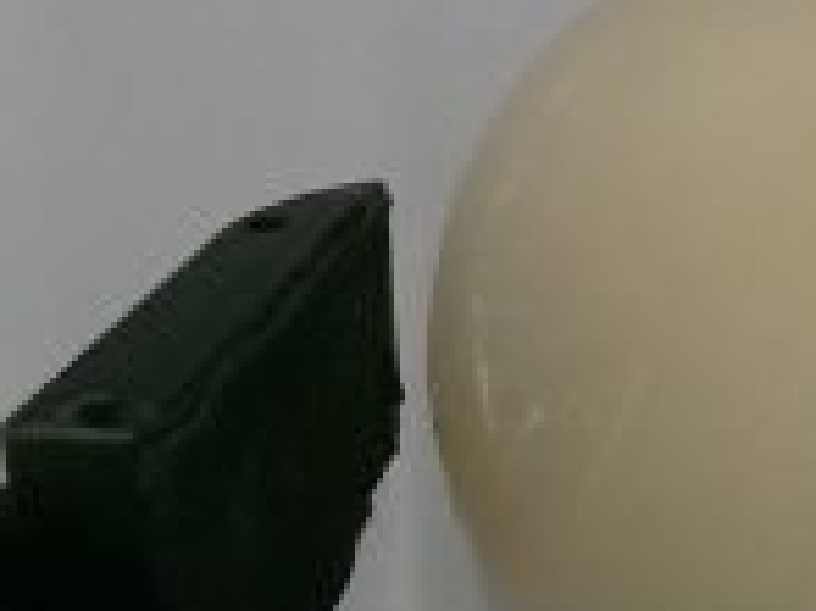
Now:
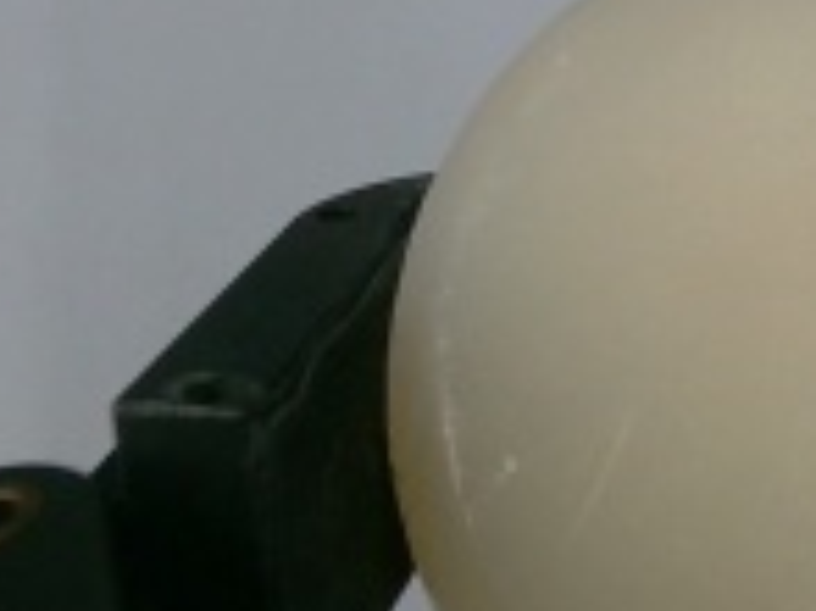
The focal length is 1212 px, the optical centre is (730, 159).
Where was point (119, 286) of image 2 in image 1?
out of view
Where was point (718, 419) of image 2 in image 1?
moved
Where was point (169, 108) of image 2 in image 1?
out of view
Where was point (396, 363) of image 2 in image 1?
on the gripper
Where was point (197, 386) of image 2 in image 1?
on the gripper
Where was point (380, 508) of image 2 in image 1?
on the gripper
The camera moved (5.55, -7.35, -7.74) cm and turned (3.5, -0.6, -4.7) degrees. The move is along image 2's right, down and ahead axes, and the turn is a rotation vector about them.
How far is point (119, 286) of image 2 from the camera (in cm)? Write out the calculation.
In image 1: out of view, so can't triangulate
Depth ≈ 22.5 cm
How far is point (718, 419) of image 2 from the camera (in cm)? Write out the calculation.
In image 1: it moved, so can't triangulate
Depth ≈ 7.2 cm
